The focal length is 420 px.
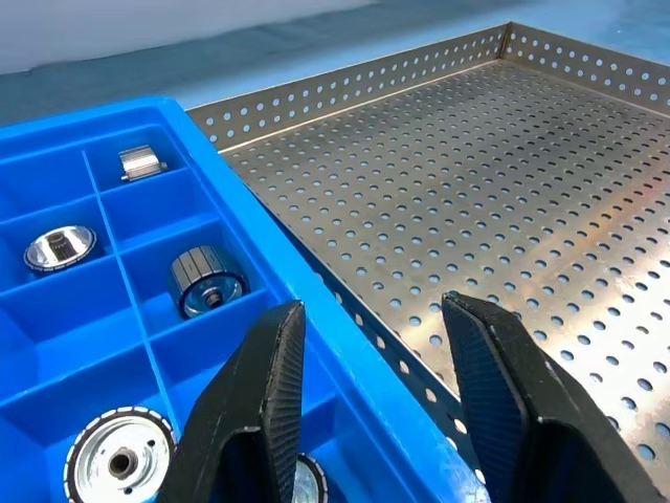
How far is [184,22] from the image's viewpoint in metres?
0.494

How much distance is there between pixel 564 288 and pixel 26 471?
266 millimetres

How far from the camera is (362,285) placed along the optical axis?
0.792ft

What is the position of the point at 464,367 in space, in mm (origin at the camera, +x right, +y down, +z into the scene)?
(31, 27, 98)

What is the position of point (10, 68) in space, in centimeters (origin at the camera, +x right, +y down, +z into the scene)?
(-33.5, -19.2, 42.1)

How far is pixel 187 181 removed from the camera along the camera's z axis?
248 mm

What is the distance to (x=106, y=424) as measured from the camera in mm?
145

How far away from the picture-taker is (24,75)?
1.382 ft

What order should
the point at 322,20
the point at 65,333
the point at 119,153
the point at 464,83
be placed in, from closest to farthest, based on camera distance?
the point at 65,333 < the point at 119,153 < the point at 464,83 < the point at 322,20

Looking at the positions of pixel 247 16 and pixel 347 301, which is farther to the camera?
pixel 247 16

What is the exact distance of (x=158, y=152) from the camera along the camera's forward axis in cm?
27.2

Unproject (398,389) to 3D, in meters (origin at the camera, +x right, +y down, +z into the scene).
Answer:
(0.019, 0.041, 0.124)

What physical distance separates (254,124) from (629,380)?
311mm

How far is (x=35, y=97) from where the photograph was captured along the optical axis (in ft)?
1.292

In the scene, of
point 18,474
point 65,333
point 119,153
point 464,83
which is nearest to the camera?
point 18,474

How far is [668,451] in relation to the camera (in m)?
0.171

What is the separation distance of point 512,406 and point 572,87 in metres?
0.471

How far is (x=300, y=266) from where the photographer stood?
0.161 m

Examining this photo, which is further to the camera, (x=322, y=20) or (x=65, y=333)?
(x=322, y=20)

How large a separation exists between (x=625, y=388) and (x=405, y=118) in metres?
0.282

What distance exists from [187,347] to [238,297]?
3.6 cm

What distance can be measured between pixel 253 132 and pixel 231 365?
1.013ft

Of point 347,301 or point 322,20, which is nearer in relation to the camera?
point 347,301
